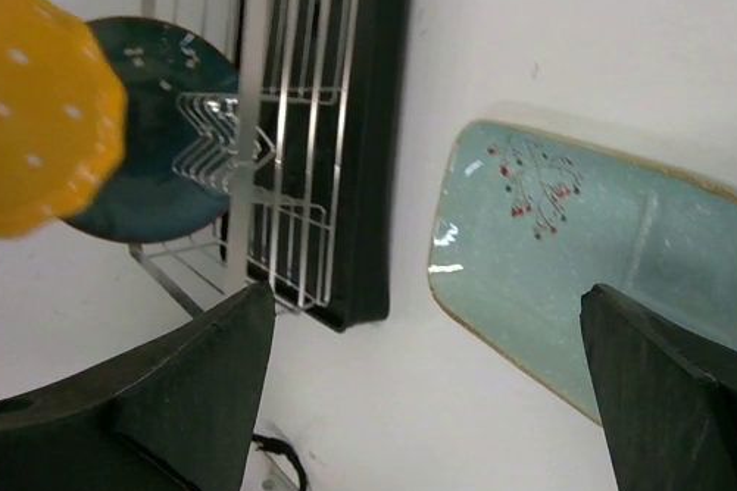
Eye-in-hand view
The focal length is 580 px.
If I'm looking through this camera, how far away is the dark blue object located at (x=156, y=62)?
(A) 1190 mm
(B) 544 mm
B

